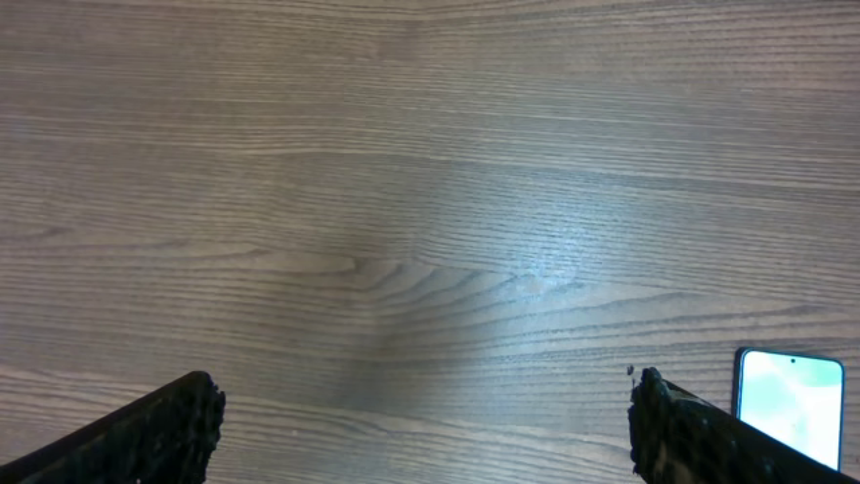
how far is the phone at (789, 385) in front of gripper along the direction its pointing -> Approx. 18.1 centimeters
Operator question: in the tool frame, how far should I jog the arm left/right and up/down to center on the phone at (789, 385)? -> Right by 27.7 centimeters, down by 17.3 centimeters
